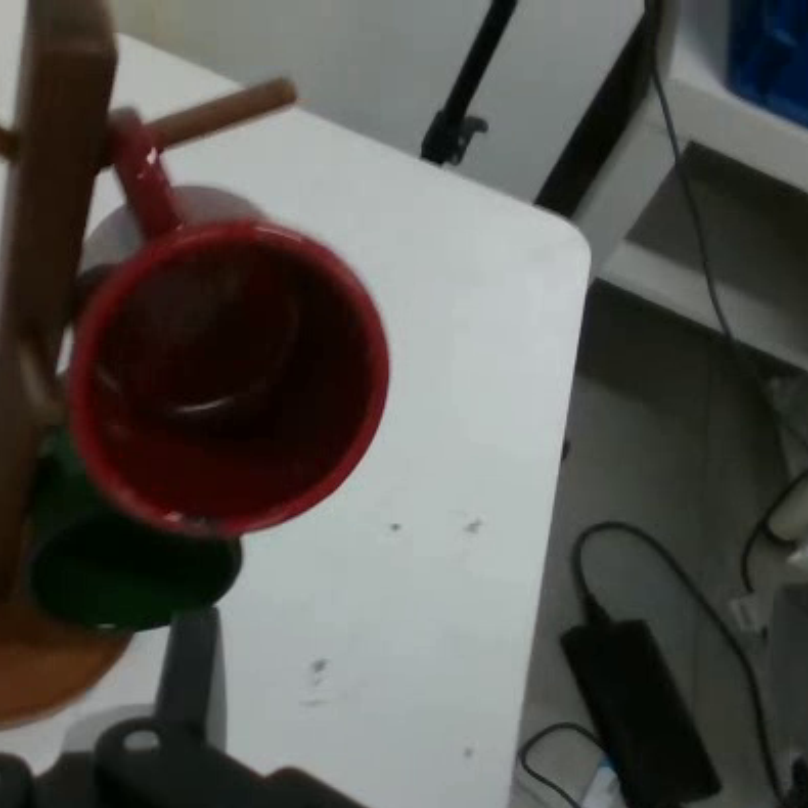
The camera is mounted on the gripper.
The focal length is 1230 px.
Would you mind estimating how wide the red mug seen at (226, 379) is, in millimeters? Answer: 95 millimeters
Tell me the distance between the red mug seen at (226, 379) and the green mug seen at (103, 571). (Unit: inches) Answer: 4.6 inches
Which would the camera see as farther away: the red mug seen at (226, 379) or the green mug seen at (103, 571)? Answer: the green mug
